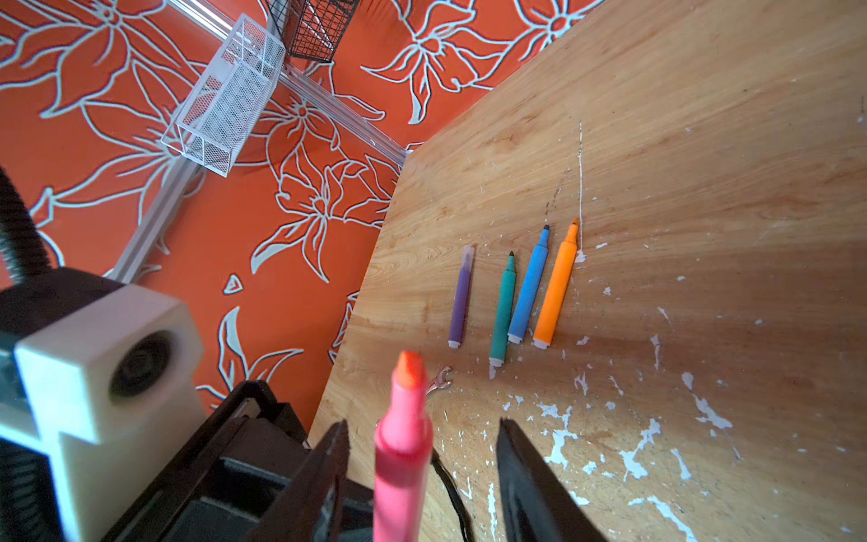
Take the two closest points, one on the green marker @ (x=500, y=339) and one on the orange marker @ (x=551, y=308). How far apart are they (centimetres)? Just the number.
3.9

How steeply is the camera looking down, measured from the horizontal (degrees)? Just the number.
30

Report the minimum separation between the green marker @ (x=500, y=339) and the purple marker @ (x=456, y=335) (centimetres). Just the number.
6.2

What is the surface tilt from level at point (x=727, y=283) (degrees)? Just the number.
0

